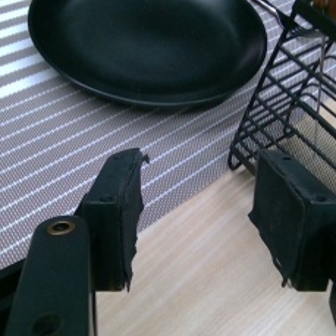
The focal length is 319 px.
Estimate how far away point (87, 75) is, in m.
0.251
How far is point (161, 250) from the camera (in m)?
0.201
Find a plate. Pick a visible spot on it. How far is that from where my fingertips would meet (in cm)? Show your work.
Where the fingertips would meet: pixel (202, 178), depth ≈ 11.2 cm
Plate: pixel (148, 40), depth ≈ 29.8 cm
Ahead = object depth − fingertip depth = 29.8 − 11.2 = 18.6 cm
Right of the fingertips ≈ -3.2 cm
Down from the fingertips ≈ -11.8 cm
Straight-line distance = √(ahead² + right² + down²) = √(18.6² + (-3.2)² + (-11.8)²) = 22.3 cm
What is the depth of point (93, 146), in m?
0.234
